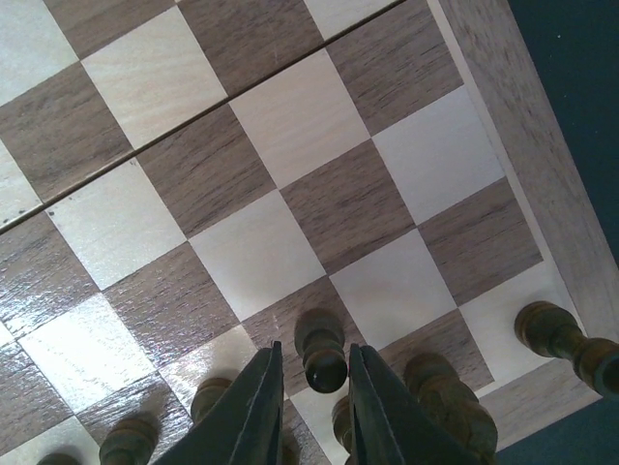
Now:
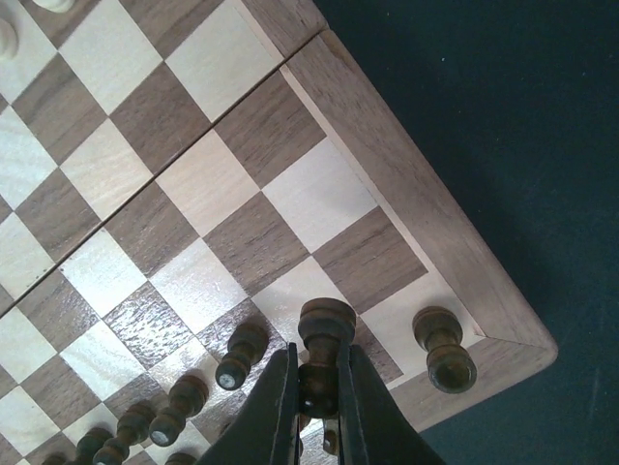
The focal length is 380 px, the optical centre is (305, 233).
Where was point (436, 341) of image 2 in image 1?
[570, 338]
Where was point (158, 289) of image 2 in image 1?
[199, 254]
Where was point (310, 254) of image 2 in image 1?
[416, 226]
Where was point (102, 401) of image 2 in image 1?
[74, 414]
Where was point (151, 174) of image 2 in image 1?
[225, 94]
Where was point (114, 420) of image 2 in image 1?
[90, 443]
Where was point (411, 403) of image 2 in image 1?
[495, 416]
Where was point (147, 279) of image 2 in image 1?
[186, 239]
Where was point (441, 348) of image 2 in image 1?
[600, 344]
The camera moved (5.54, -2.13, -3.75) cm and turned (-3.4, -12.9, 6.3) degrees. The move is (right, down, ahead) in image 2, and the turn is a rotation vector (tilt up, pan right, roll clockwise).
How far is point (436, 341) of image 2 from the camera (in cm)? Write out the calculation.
In image 1: (570, 338)
Lens distortion: small
Without the rotation = (570, 338) rotated by (3.4, 12.9, -6.3) degrees = (730, 294)
Parallax in x = 730 − 436 = 294 px
Pixels from centre = 730 − 305 = 425 px
Depth = (focal length × move right − pixels from centre × move ahead) ÷ parallax = (380 × 5.54 − 425 × (-3.75)) ÷ 294 = (2105.2 − (-1593.75)) ÷ 294 = 3698.95 ÷ 294 = 12.6 cm
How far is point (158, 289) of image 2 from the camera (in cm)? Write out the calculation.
In image 1: (199, 254)
Lens distortion: small
Without the rotation = (199, 254) rotated by (3.4, 12.9, -6.3) degrees = (289, 238)
Parallax in x = 289 − 158 = 131 px
Pixels from centre = 289 − 305 = -16 px
Depth = (focal length × move right − pixels from centre × move ahead) ÷ parallax = (380 × 5.54 − (-16) × (-3.75)) ÷ 131 = (2105.2 − 60) ÷ 131 = 2045.2 ÷ 131 = 15.6 cm
